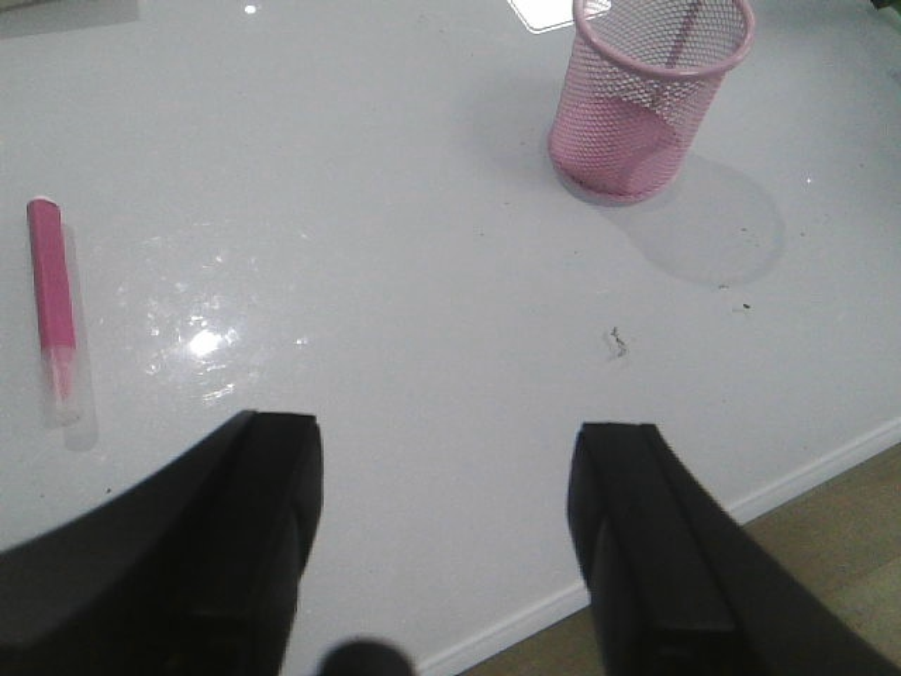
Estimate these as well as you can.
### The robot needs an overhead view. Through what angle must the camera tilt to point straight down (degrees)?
27

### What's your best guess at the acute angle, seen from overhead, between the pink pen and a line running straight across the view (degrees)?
70

